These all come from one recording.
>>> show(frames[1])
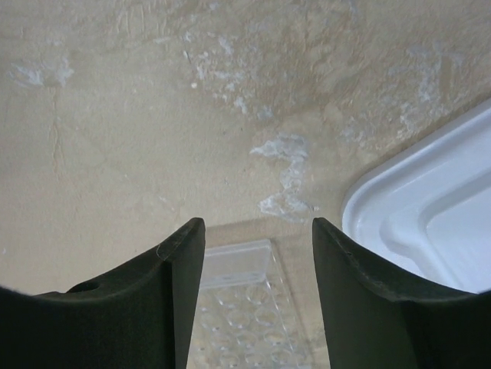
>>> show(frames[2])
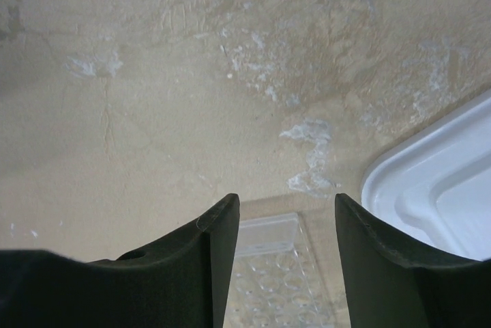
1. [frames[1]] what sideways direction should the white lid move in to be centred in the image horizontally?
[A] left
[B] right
[A] left
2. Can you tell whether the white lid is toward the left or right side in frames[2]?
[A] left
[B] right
[B] right
